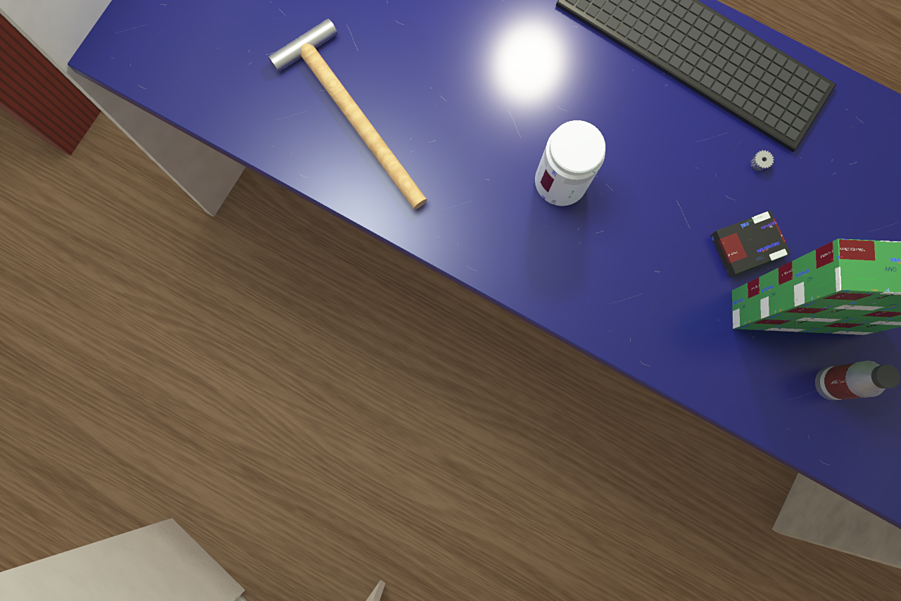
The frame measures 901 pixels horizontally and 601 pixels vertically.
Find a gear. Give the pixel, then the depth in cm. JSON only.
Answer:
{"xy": [761, 161], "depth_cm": 116.0}

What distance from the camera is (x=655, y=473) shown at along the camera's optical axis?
1897 mm

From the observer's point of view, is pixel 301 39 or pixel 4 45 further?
pixel 4 45

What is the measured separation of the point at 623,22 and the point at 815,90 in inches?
12.35

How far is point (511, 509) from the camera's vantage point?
6.154 ft

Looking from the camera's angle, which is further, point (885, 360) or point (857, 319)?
point (885, 360)

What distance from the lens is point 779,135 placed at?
1.173 meters

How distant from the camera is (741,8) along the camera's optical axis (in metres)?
2.118

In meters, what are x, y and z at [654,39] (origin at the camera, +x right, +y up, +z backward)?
(0.318, 0.406, -1.194)

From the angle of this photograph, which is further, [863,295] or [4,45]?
[4,45]

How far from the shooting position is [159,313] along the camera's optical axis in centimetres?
194.3

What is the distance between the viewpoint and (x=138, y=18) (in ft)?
3.944

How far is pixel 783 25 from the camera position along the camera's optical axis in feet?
6.926

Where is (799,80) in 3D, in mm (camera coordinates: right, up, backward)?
(540, 340, -1186)

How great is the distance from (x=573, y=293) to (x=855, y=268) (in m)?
0.399

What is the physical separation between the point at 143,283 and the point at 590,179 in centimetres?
132.9

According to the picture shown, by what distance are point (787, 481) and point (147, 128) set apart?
167.3 cm

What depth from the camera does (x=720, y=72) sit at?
1189mm

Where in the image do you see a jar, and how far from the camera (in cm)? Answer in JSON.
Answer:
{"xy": [569, 162], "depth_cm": 102.0}
